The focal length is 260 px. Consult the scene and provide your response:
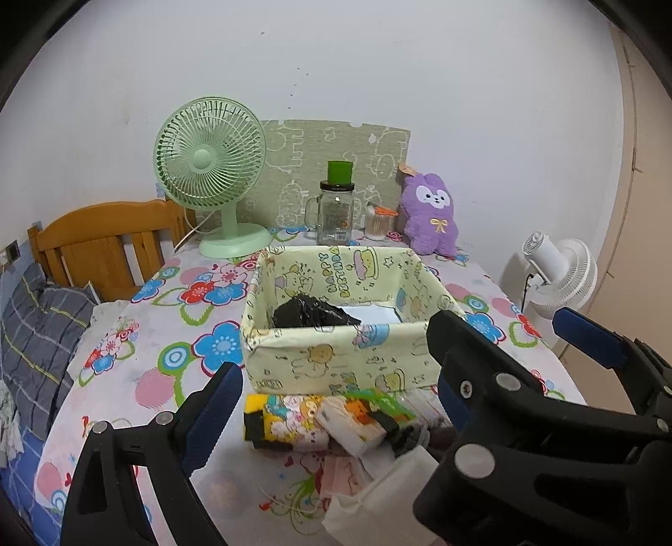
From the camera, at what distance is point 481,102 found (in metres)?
0.483

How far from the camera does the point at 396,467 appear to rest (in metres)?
0.141

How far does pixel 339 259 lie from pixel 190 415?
0.890 feet

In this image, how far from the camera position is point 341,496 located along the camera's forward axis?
5.06 inches

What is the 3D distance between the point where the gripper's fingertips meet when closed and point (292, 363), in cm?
8.0

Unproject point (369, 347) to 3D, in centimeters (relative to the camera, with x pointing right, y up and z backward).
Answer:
(2.5, -4.4, -20.4)

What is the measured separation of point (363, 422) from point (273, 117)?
0.635 m

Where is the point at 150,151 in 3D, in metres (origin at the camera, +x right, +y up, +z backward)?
(-0.508, 0.384, -0.480)

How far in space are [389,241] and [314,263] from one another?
34.5cm

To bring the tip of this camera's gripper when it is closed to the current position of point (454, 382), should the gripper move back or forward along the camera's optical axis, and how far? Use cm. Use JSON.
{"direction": "back", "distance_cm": 6.3}

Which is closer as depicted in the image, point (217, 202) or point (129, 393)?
point (129, 393)

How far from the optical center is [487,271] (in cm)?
78.4

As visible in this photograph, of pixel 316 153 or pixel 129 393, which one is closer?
pixel 129 393

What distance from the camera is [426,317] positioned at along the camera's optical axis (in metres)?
0.278

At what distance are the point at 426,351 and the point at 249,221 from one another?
1.897ft

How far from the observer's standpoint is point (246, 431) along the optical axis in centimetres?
18.4

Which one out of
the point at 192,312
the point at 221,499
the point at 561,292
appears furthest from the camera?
the point at 561,292

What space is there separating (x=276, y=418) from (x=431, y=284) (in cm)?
20.6

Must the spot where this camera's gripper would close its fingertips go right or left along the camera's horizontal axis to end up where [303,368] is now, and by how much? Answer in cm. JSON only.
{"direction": "left", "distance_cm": 2.9}

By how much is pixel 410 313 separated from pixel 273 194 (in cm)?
47.9

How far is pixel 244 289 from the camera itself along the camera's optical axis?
0.401m

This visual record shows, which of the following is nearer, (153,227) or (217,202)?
(217,202)

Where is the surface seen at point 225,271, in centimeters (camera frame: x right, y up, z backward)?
(-20.9, 4.0, -44.7)

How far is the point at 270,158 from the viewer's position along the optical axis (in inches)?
21.95

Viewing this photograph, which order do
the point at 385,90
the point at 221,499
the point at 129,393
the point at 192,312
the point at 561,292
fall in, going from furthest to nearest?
the point at 561,292
the point at 385,90
the point at 192,312
the point at 129,393
the point at 221,499

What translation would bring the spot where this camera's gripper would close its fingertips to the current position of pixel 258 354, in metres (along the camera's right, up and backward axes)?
(-0.060, -0.011, -0.055)

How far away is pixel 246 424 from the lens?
0.189 m
